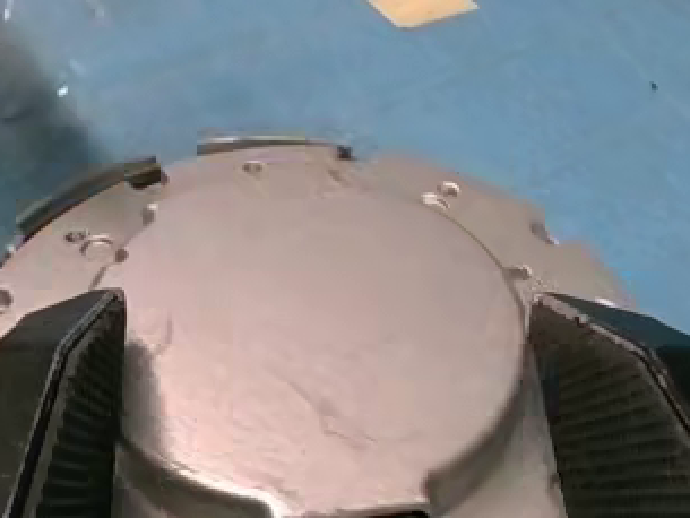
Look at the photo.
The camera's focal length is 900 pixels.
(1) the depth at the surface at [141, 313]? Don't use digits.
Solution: Four inches
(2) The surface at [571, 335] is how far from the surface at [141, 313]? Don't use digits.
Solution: Two inches
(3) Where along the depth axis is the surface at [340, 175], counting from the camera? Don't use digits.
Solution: Five inches
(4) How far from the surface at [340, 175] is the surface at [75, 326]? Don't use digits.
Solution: Two inches
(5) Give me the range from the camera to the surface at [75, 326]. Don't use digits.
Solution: Three inches
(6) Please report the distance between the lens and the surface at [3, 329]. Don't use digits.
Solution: Four inches
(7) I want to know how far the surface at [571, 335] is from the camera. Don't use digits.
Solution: Four inches
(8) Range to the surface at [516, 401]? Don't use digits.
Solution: Four inches
